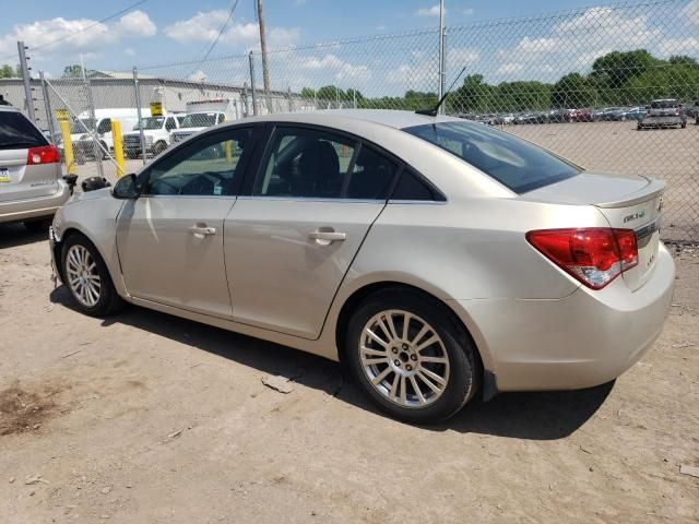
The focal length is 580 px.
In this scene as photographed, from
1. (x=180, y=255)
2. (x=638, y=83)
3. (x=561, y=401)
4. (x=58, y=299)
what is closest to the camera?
(x=561, y=401)

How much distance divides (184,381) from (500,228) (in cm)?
222

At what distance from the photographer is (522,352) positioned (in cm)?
267

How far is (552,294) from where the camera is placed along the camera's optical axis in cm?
254

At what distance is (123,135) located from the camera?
913 inches

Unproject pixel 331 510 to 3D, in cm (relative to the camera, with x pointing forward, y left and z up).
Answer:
(247, 8, -105)

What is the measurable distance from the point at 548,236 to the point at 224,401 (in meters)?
2.05

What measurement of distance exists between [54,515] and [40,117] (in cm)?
3044

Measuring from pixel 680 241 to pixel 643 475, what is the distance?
4.36 m

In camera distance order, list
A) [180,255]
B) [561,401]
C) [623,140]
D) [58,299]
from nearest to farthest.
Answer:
[561,401] → [180,255] → [58,299] → [623,140]

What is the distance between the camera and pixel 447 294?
2738mm

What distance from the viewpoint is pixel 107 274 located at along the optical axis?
458cm

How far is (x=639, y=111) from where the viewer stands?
26.5 ft

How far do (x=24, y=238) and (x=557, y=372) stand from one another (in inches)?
313

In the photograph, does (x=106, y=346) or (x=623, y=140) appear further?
(x=623, y=140)

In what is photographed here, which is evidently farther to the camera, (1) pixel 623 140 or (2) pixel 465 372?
(1) pixel 623 140

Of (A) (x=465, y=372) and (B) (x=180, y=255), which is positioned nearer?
(A) (x=465, y=372)

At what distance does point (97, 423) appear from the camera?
3223 millimetres

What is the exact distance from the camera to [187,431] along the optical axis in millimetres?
3109

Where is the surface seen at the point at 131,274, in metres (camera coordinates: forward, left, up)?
(4.31, 1.61, -0.09)

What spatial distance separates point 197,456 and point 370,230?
1414 millimetres

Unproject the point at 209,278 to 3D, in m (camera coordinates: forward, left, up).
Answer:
(3.77, 0.91, -0.11)

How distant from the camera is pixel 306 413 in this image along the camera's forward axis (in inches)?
129
